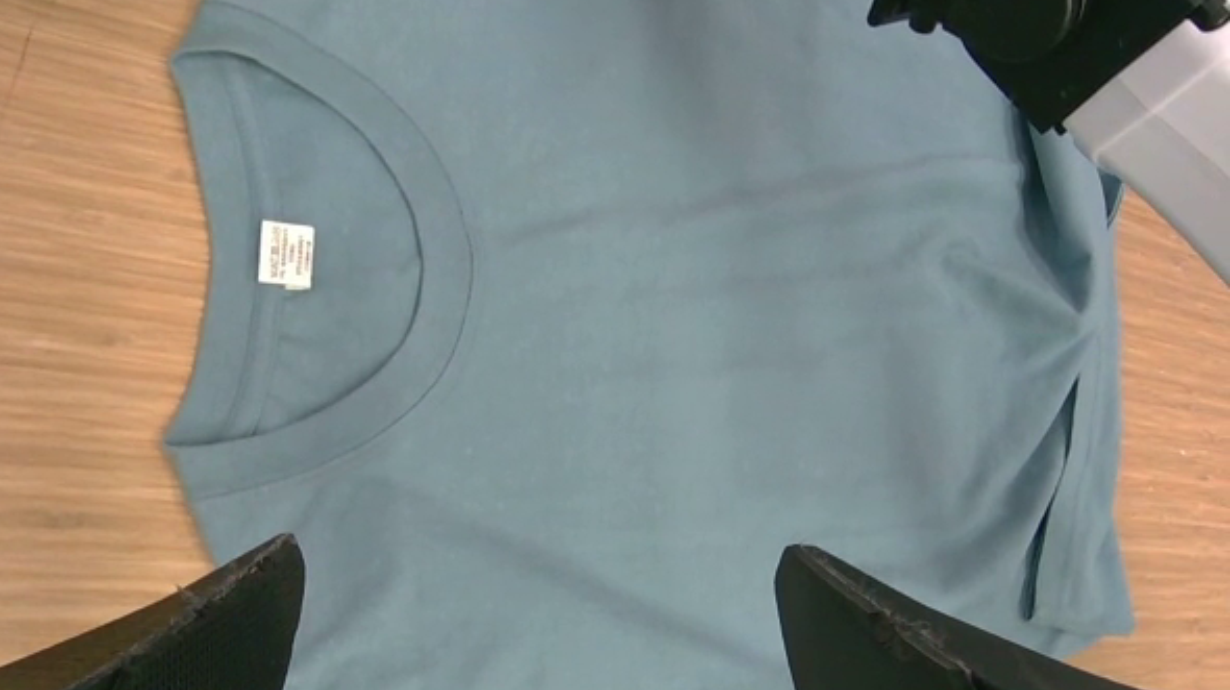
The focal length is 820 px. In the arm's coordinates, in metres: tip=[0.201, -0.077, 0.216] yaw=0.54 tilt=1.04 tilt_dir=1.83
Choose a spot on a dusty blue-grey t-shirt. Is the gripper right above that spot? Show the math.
Dusty blue-grey t-shirt: at (703, 278)
Where the gripper would land: (340, 544)
Error right in the image ≈ 0.180 m
Error up in the image ≈ 0.135 m
Image right, in the arm's axes = (cos(yaw), sin(yaw)) = (cos(0.54), sin(0.54)) = (0.858, 0.514)
Image up, in the arm's axes = (-sin(yaw), cos(yaw)) = (-0.514, 0.858)
Move = error right * image right + error up * image up = 0.180 * (0.858, 0.514) + 0.135 * (-0.514, 0.858) = (0.085, 0.208) m
New position = tip + move = (0.201, -0.077) + (0.085, 0.208) = (0.286, 0.131) m
Length of the move = sqrt(0.085^2 + 0.208^2) = 0.225 m
Lined up (within 0.02 m)? 0.225 >= 0.02, so no
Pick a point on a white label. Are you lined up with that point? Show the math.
White label: at (286, 242)
Where the gripper would land: (340, 544)
Error right in the image ≈ -0.025 m
Error up in the image ≈ 0.122 m
Image right, in the arm's axes = (cos(yaw), sin(yaw)) = (cos(0.54), sin(0.54)) = (0.858, 0.514)
Image up, in the arm's axes = (-sin(yaw), cos(yaw)) = (-0.514, 0.858)
Move = error right * image right + error up * image up = -0.025 * (0.858, 0.514) + 0.122 * (-0.514, 0.858) = (-0.084, 0.092) m
New position = tip + move = (0.201, -0.077) + (-0.084, 0.092) = (0.117, 0.015) m
Length of the move = sqrt((-0.084)^2 + 0.092^2) = 0.125 m
Lined up (within 0.02 m)? 0.125 >= 0.02, so no
